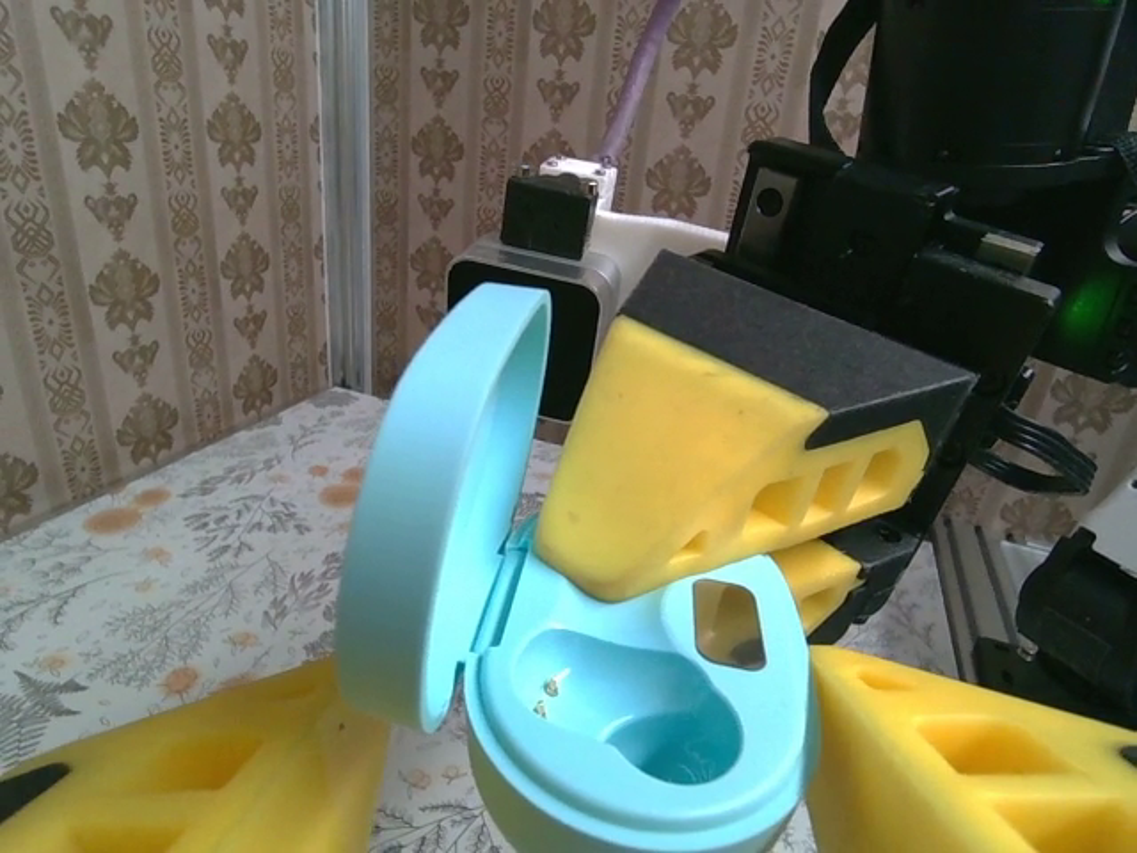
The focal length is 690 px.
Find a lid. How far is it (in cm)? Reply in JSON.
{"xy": [445, 478], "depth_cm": 5.5}
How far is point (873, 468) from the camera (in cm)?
10.5
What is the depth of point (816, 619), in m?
0.129
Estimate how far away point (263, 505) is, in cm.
61.4
